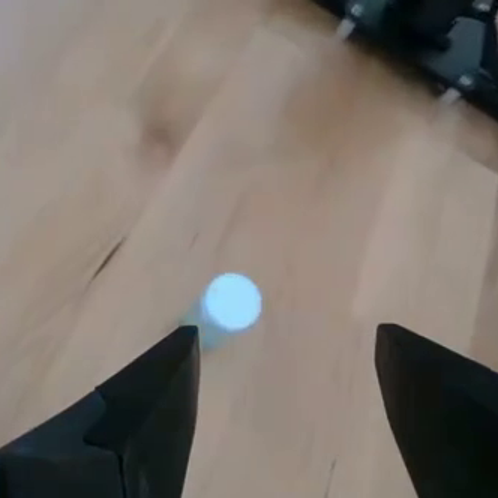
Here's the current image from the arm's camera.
| the white cap width (real) | 2.7 centimetres |
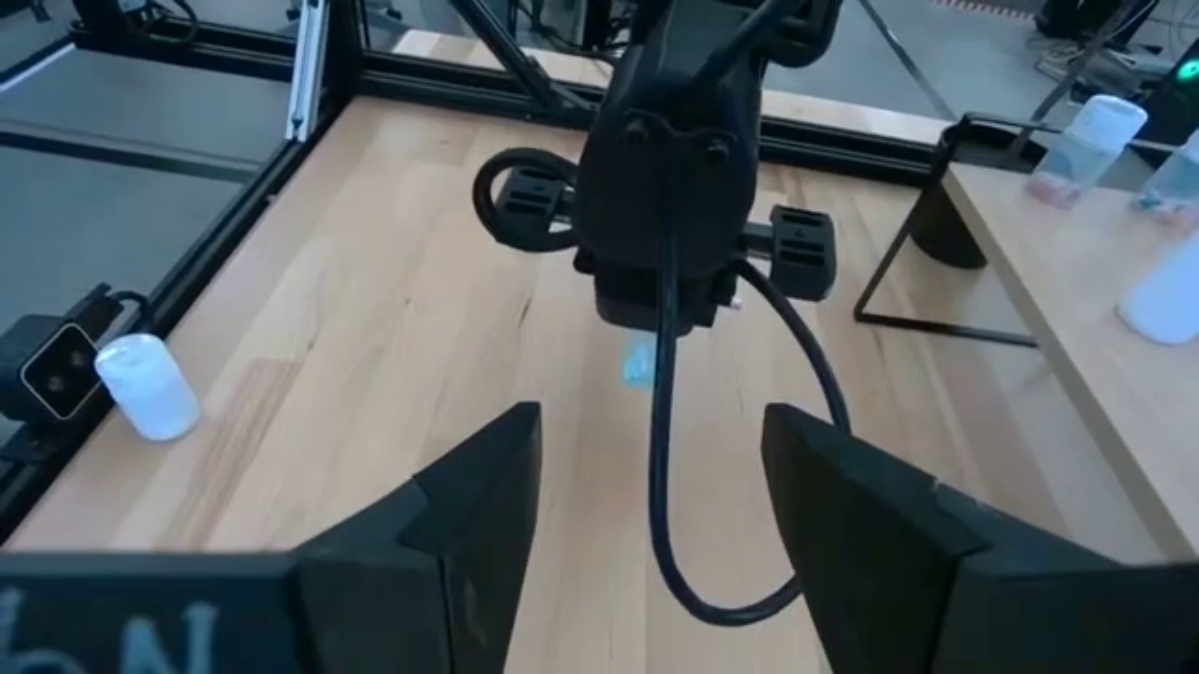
| the bottle at pixel column 1083, row 152 width (real) | 3.5 centimetres |
